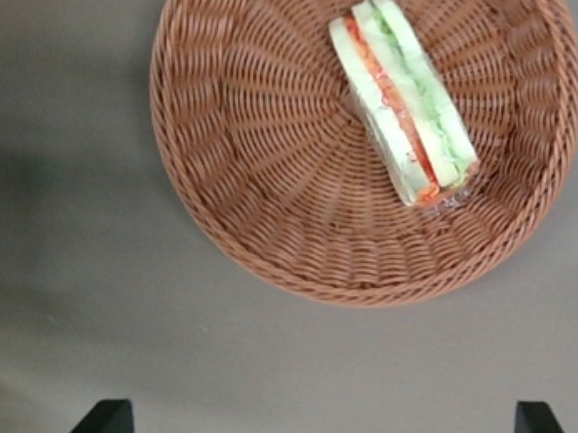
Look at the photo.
[request] Where would you grab the sandwich, its right or left side, to pull it out toward the nearest side edge of the image?
[reply] Right.
[request] If the sandwich were pushed sideways toward the image's middle, would it go left or right?
[reply] Left.
